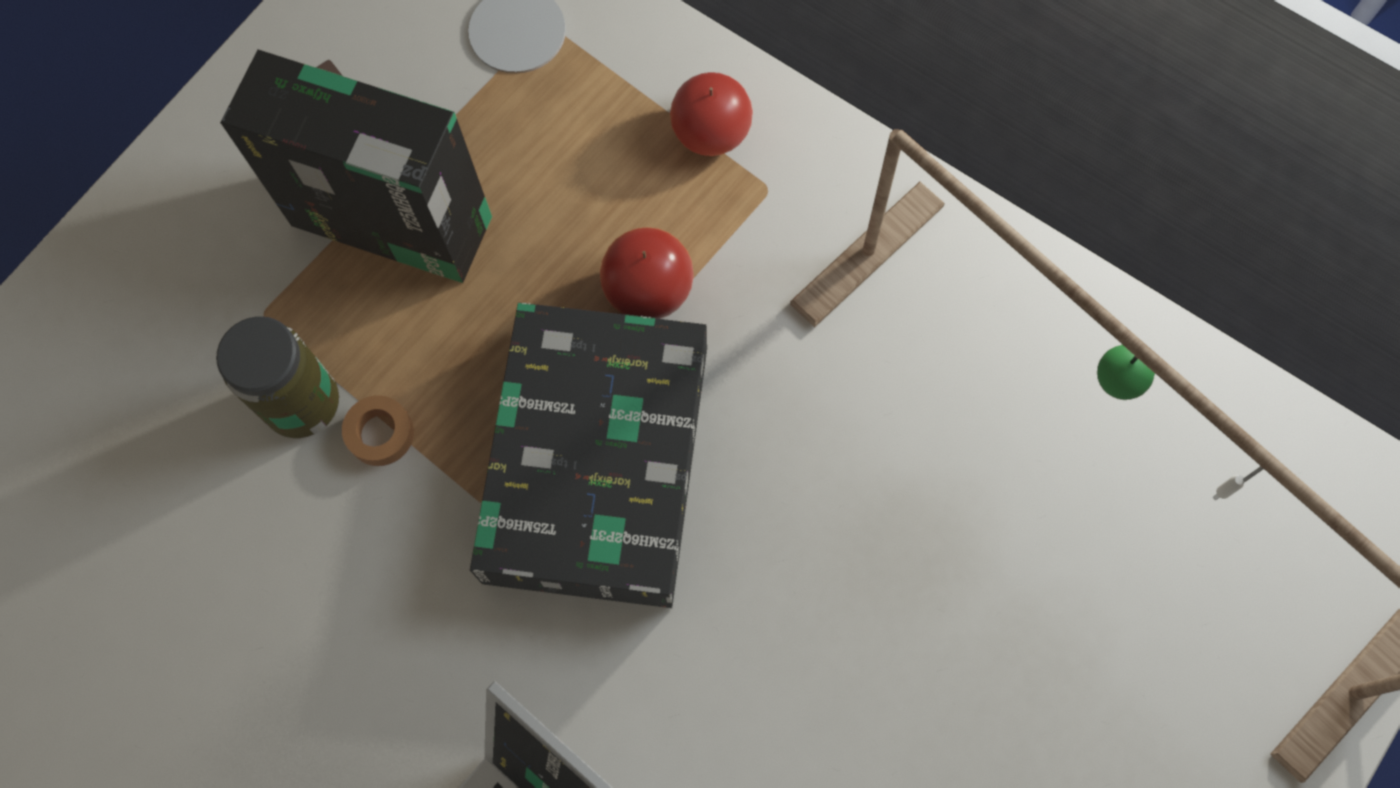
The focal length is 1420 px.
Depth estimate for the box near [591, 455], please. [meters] 1.111 m
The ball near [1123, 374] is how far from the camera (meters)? 0.990 m
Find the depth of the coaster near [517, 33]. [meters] 1.293 m
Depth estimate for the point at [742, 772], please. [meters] 1.096 m
